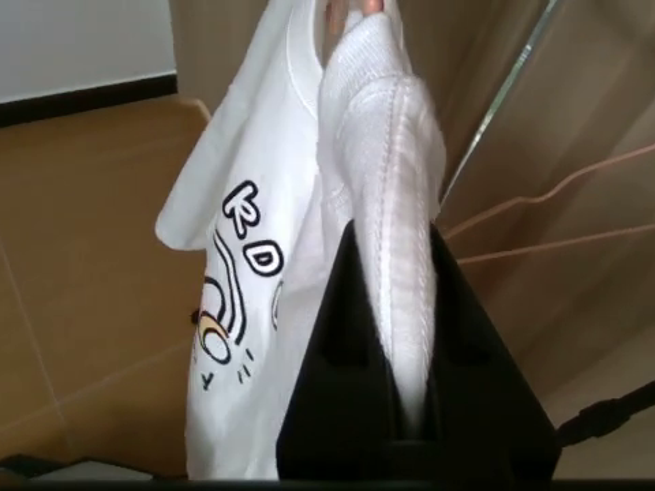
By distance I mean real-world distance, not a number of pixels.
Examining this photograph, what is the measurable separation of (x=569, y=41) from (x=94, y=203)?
60.36 inches

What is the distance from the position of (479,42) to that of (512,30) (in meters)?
0.056

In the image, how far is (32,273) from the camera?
138.5 centimetres

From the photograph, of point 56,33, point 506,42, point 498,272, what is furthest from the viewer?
point 56,33

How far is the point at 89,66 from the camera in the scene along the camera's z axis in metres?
1.789

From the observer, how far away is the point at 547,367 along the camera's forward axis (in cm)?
87.0

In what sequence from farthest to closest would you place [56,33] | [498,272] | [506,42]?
[56,33] → [498,272] → [506,42]

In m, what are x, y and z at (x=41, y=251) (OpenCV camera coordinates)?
(-0.897, 0.020, 1.438)

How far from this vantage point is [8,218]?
149.3 centimetres

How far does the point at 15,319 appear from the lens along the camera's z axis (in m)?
1.282

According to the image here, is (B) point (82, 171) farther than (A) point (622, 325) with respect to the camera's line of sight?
Yes

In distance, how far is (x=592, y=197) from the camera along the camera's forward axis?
0.641 metres

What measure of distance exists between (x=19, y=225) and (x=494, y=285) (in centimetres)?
147.4

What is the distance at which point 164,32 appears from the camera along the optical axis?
1.826m

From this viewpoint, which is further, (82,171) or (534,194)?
(82,171)

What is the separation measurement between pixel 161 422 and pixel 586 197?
110.3 cm

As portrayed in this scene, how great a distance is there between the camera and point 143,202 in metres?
1.624

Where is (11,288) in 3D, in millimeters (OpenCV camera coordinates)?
(-924, 126, 1343)

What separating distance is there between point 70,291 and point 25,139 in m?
0.734

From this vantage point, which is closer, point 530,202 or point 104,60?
point 530,202

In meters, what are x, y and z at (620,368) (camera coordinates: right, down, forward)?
(0.504, 0.213, 0.720)

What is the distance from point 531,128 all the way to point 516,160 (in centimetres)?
6.3

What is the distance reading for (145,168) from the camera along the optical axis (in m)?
1.726
